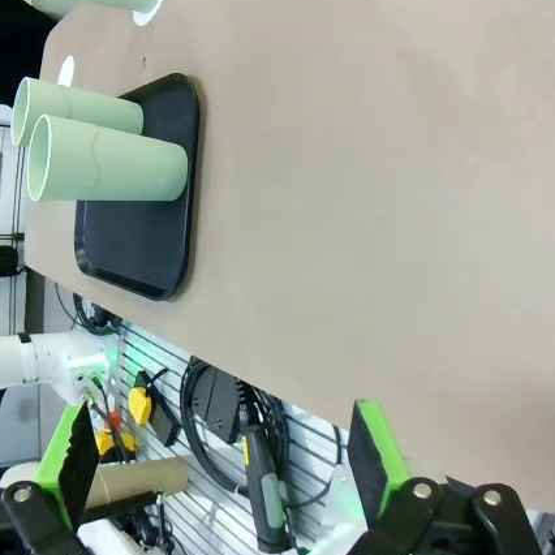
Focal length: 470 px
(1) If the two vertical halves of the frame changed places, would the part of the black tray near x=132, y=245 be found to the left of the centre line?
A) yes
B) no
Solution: B
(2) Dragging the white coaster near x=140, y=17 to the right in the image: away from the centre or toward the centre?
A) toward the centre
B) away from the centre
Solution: A
